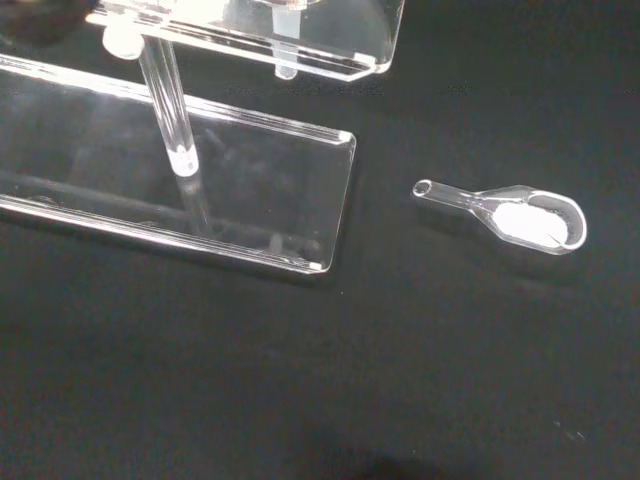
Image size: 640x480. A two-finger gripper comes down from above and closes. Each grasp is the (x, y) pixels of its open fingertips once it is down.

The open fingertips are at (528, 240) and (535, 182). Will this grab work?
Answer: Yes

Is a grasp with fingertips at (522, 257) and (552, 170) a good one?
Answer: Yes

